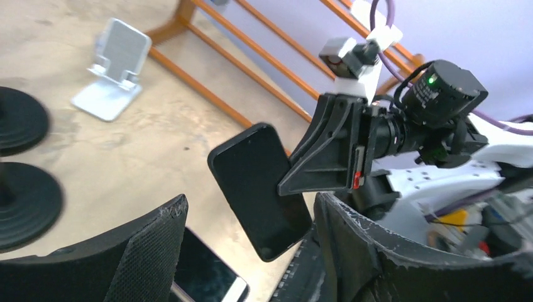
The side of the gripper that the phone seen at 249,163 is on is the left.
